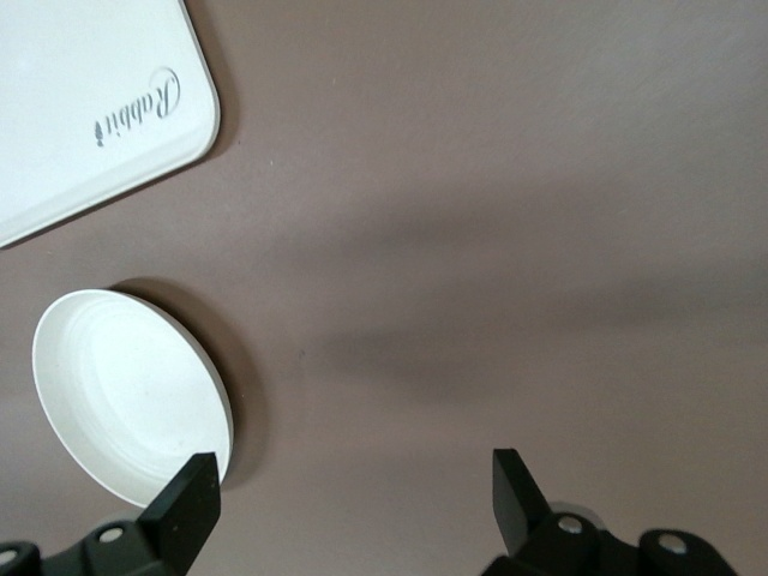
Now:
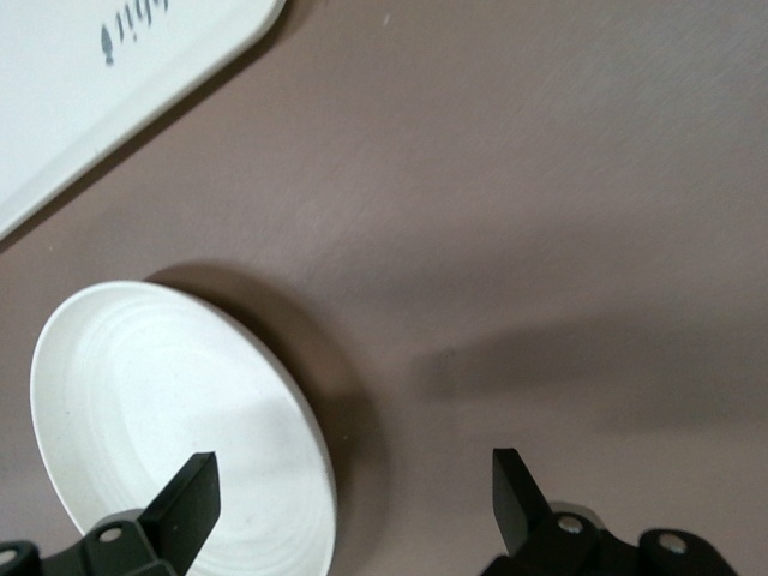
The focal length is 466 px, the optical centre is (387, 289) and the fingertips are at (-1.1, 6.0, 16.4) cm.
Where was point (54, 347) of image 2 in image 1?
[49, 326]
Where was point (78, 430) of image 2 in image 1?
[64, 378]
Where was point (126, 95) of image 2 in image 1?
[111, 167]
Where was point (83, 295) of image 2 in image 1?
[68, 297]
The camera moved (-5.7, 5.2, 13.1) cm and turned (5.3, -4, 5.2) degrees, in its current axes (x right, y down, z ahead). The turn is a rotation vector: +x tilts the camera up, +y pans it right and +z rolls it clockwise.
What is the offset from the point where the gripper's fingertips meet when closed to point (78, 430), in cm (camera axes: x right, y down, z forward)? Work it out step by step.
In image 1: (64, 378)
Lens distortion: small, but the point shifts too little to triangulate reliably
Estimated depth ≈ 27.9 cm
Right of the camera ≈ -18.7 cm
Down from the camera ≈ 8.5 cm
Offset = (right, down, depth) - fingertips = (-18.7, 8.5, 27.9) - (-1.1, 6.0, 16.4) = (-17.6, 2.5, 11.5) cm
Between the fingers? no
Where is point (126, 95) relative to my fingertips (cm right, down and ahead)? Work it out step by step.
In image 1: (111, 167)
Lens distortion: small
Corrected for the turn = (111, 167) rotated by (-5.3, 4, -5.2) degrees = (150, 238)
Parallax in y = 238 - 95 = 143 px
Pixels from centre = 238 - 289 = -51 px
Depth = (focal length × move down - pixels from centre × move ahead) / parallax = (466 × 5.2 - (-51) × 13.1) / 143 = (2423.2 - (-668.1)) / 143 = 3091.3 / 143 = 21.6 cm
Right of the camera = (x - centre x) × depth / focal length = (126 - 387) × 21.6 / 466 = -12.1 cm
Down from the camera = (y - centre y) × depth / focal length = (95 - 289) × 21.6 / 466 = -9.0 cm
Offset = (right, down, depth) - fingertips = (-12.1, -9.0, 21.6) - (-1.1, 6.0, 16.4) = (-11.0, -15.0, 5.2) cm
Between the fingers? no
